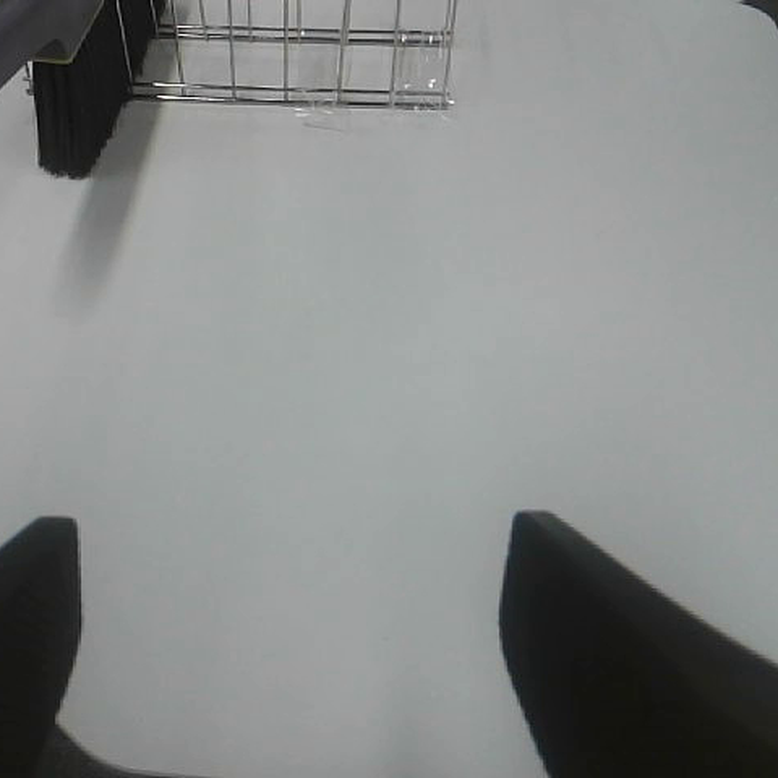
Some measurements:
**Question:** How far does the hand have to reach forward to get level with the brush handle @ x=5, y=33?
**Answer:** 327 mm

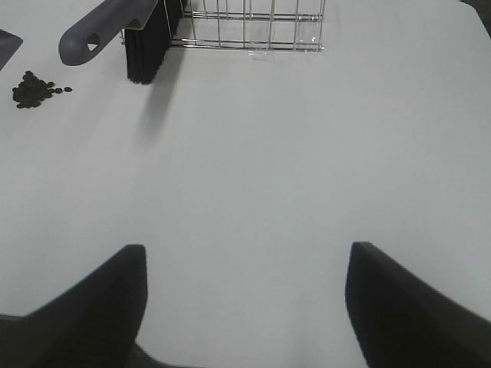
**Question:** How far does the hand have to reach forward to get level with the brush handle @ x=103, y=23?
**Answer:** 308 mm

